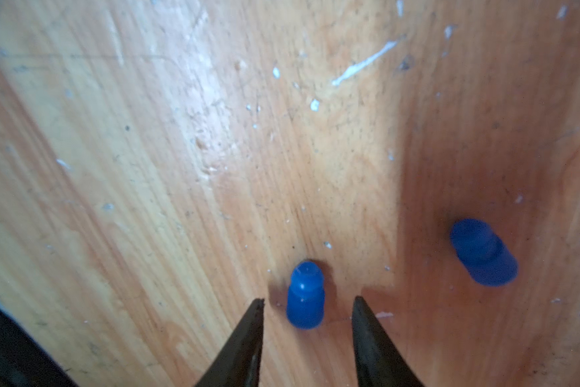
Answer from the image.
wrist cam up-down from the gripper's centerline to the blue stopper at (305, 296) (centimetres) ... 1.2 up
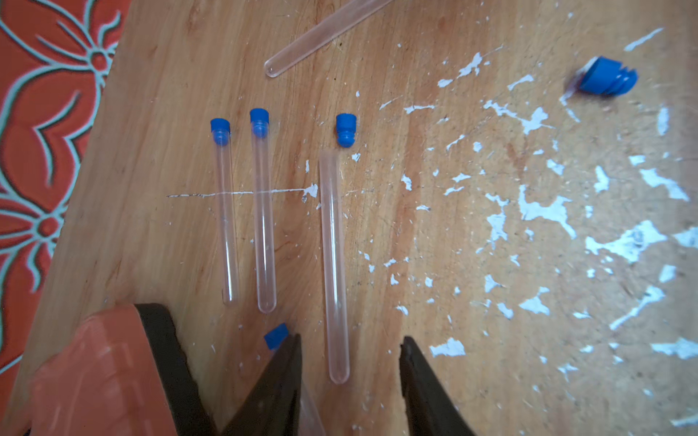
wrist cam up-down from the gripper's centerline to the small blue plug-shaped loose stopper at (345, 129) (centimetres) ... 5.6 up
